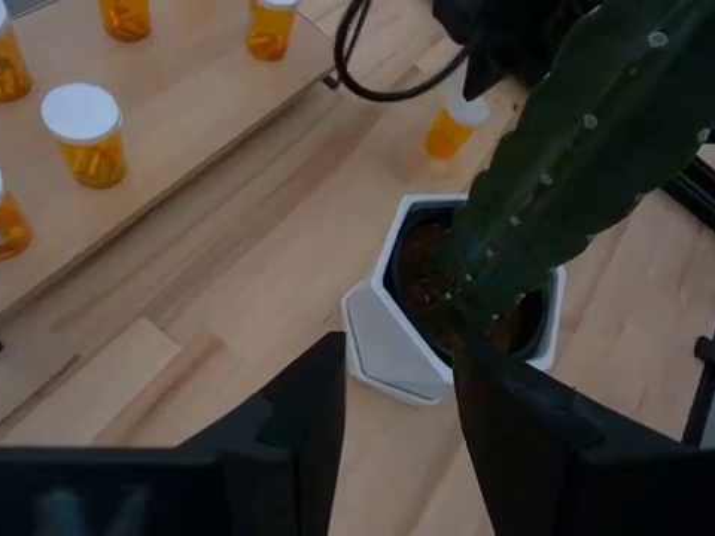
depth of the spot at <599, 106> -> The camera is 17.2 centimetres from the spot at <599, 106>.
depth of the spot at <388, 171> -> The camera is 50.7 centimetres from the spot at <388, 171>.
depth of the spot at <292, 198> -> The camera is 46.1 centimetres from the spot at <292, 198>.
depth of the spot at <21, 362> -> The camera is 34.5 centimetres from the spot at <21, 362>.
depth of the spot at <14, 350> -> The camera is 34.6 centimetres from the spot at <14, 350>.
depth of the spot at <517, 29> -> The camera is 37.4 centimetres from the spot at <517, 29>.
